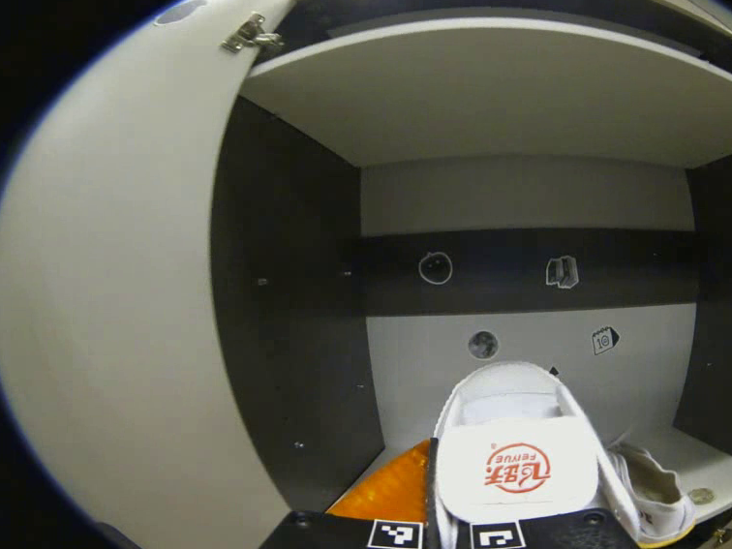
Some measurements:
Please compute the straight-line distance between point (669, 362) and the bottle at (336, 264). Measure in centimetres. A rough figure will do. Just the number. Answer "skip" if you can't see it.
skip

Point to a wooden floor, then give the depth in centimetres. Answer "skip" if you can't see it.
skip

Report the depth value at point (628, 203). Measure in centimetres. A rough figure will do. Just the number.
28

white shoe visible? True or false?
true

